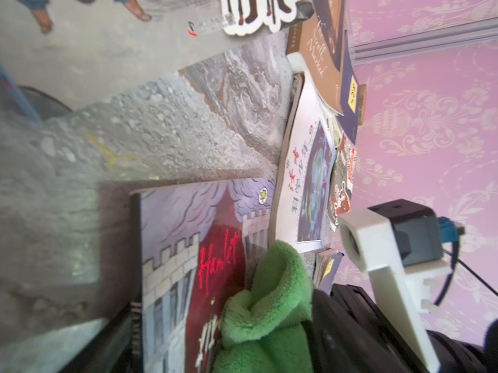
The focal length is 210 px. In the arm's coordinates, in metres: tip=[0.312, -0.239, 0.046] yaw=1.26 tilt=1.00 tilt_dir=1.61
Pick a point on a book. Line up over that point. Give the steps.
Book: pixel (200, 224)
Going straight down, the gripper lands at: (189, 281)
Gap right in the picture ≈ 0.013 m
Gap up in the picture ≈ 0.025 m
Picture right, in the arm's axes = (cos(yaw), sin(yaw)) = (cos(1.26), sin(1.26)) = (0.306, 0.952)
Picture up, in the arm's axes = (-sin(yaw), cos(yaw)) = (-0.952, 0.306)
Move = gap right × picture right + gap up × picture up = 0.013 × (0.306, 0.952) + 0.025 × (-0.952, 0.306) = (-0.020, 0.020) m
Target = tip + move = (0.312, -0.239) + (-0.020, 0.020) = (0.292, -0.219) m
Distance to move = √((-0.020)² + 0.020²) = 0.028 m
Lined up to begin with (within 0.02 m)? 0.028 ≥ 0.02, so no
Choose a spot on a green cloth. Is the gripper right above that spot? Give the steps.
Green cloth: pixel (265, 341)
Going straight down, the gripper lands at: (189, 281)
Gap right in the picture ≈ 0.043 m
Gap up in the picture ≈ -0.055 m
Picture right, in the arm's axes = (cos(yaw), sin(yaw)) = (cos(1.26), sin(1.26)) = (0.306, 0.952)
Picture up, in the arm's axes = (-sin(yaw), cos(yaw)) = (-0.952, 0.306)
Move = gap right × picture right + gap up × picture up = 0.043 × (0.306, 0.952) + (-0.055) × (-0.952, 0.306) = (0.066, 0.024) m
Target = tip + move = (0.312, -0.239) + (0.066, 0.024) = (0.378, -0.215) m
Distance to move = √(0.066² + 0.024²) = 0.070 m
Lined up (within 0.02 m)? 0.070 ≥ 0.02, so no
